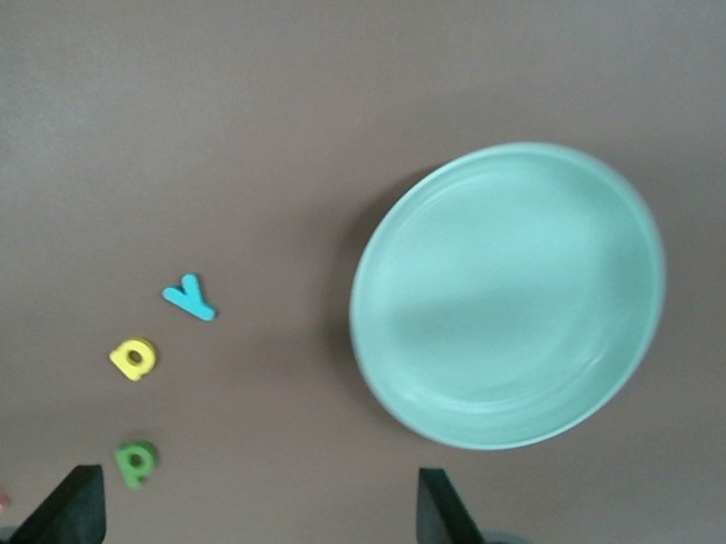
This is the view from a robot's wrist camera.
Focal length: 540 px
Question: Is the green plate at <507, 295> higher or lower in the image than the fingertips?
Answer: The green plate at <507, 295> is higher in the image.

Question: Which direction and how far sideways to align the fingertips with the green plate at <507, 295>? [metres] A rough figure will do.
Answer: Roughly 0.15 m right.

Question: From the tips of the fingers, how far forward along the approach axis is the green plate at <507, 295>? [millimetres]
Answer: Roughly 194 mm ahead of the tips.

